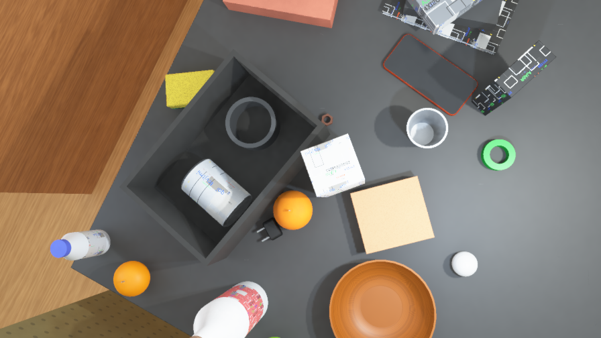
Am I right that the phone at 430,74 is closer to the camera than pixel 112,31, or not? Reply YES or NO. YES
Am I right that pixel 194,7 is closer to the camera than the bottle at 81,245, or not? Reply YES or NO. NO
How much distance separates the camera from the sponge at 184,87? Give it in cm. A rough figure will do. 93
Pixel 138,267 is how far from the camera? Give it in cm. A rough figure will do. 91
